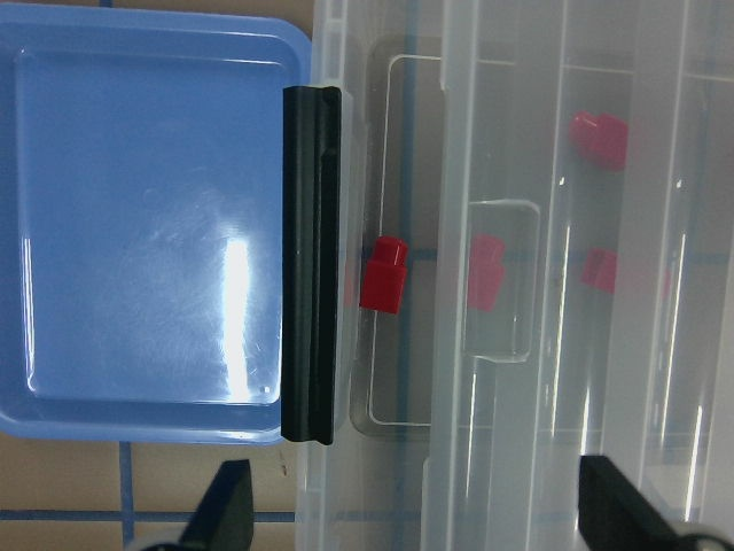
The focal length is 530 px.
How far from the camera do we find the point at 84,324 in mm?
444

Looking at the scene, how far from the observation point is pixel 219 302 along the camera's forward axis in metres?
0.445

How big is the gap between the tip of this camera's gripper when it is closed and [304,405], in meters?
0.118

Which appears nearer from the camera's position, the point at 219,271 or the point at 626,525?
the point at 626,525

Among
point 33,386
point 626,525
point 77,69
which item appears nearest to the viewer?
point 626,525

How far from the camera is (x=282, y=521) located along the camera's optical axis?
18.68 inches

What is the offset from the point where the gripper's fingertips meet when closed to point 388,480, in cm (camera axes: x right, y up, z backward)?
(0.4, -12.1, -30.9)

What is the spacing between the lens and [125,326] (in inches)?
17.55

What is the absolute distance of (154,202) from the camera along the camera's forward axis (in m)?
0.433

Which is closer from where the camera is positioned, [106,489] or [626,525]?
[626,525]

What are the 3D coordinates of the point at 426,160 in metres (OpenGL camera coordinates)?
(0.046, 0.096, -0.435)

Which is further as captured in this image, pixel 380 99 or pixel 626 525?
pixel 380 99

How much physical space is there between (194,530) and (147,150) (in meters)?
0.379

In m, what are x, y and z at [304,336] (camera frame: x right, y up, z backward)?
(-0.033, -0.030, -0.266)

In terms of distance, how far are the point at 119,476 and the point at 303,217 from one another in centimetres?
34.5

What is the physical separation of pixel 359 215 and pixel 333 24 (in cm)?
18.7

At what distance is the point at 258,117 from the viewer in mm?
427

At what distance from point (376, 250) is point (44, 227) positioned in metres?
0.272

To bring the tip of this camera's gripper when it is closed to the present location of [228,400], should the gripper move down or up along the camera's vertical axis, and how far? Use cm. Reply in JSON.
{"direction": "down", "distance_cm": 4.8}

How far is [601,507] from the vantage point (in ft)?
0.424

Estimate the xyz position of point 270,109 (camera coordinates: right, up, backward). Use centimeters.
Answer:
(-8.0, 13.5, -42.6)

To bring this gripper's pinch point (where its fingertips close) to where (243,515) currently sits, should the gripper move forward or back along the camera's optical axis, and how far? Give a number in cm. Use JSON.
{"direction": "back", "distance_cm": 2.3}

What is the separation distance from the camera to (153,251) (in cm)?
43.8

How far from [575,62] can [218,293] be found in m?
0.347

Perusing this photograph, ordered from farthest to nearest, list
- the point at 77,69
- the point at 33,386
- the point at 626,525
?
the point at 33,386, the point at 77,69, the point at 626,525

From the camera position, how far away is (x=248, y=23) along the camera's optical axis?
39.2 cm

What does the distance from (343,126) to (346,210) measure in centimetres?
4.0
